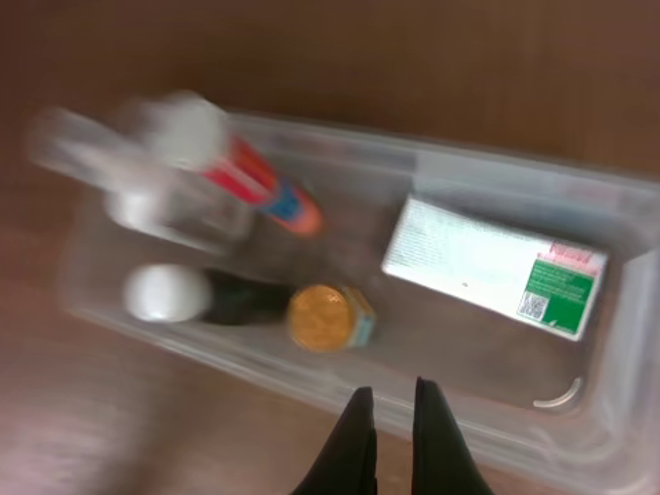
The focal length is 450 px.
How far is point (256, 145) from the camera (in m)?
0.272
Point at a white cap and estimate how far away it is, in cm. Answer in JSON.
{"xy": [167, 291], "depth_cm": 23.0}
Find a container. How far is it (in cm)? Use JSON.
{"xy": [566, 406], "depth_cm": 27.3}
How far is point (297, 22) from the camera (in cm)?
37.9
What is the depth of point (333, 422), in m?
0.308
